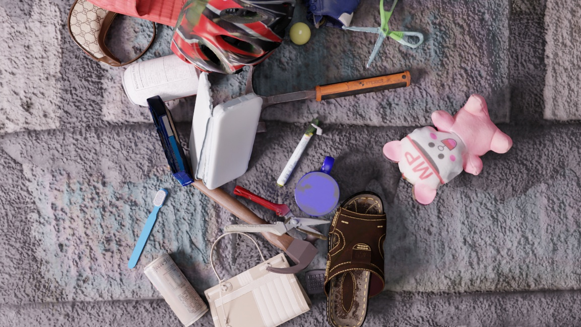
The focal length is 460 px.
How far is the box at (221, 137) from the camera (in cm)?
80.2
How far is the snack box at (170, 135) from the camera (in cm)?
82.9
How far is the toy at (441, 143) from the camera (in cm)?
86.1
